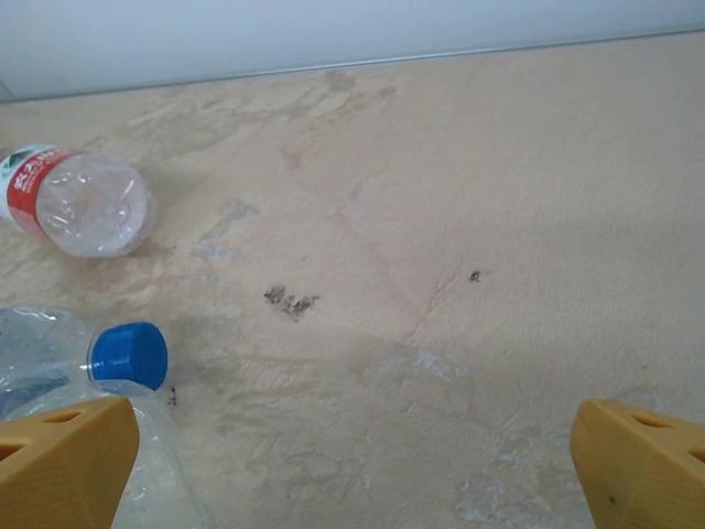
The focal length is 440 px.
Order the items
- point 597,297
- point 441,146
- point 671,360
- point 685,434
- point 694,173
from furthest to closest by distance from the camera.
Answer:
1. point 441,146
2. point 694,173
3. point 597,297
4. point 671,360
5. point 685,434

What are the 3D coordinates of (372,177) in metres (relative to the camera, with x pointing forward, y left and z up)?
(0.295, -0.016, 0.057)

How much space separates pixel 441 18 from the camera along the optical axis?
1.474ft

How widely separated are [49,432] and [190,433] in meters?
0.132

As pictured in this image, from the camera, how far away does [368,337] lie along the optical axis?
0.698ft

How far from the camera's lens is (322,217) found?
277mm

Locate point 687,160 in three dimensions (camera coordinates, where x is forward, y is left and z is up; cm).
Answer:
(25.4, -20.0, 6.0)

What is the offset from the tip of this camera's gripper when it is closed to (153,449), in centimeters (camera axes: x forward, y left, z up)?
(5.3, 6.7, -3.0)

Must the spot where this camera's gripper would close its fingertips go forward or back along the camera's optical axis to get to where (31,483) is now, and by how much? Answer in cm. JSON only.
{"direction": "back", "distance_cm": 2.8}

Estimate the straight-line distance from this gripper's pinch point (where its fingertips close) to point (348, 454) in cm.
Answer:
9.6

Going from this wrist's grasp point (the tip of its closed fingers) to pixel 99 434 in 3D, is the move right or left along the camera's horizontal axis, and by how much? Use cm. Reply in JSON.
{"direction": "left", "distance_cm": 4.9}

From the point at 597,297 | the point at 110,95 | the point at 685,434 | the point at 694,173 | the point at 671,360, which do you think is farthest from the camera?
the point at 110,95

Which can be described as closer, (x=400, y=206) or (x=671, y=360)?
(x=671, y=360)

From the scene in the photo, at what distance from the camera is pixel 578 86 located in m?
0.324

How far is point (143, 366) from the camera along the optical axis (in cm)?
18.5

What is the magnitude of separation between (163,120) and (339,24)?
217mm

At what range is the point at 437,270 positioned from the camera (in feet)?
0.765

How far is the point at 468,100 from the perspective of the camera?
1.106 feet

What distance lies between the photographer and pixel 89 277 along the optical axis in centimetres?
27.8

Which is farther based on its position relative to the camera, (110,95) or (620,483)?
(110,95)

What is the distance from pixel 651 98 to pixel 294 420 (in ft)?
1.037

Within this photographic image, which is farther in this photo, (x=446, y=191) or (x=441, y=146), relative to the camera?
(x=441, y=146)

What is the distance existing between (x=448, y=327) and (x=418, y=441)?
0.056 m

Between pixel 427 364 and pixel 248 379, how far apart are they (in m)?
0.086

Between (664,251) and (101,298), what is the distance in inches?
12.37

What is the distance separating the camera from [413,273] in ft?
0.768

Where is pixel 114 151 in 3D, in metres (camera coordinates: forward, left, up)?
(0.382, 0.209, 0.098)
